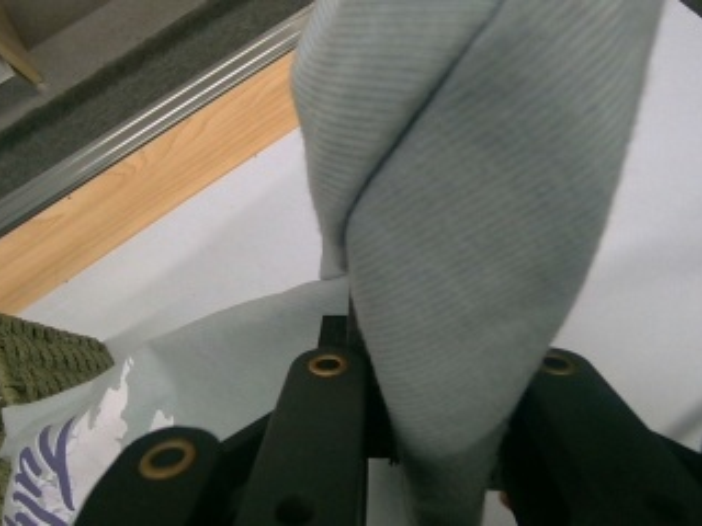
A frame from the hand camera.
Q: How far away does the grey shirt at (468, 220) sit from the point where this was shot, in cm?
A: 5 cm, roughly.
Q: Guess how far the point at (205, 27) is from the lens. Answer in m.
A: The camera is 1.25 m from the point at (205, 27).
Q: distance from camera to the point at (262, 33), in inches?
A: The depth is 48 in.
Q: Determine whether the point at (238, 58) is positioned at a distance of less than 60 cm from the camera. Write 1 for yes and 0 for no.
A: 0
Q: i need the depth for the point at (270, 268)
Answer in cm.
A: Roughly 40 cm.
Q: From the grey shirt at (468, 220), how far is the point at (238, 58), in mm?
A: Close to 1282 mm.
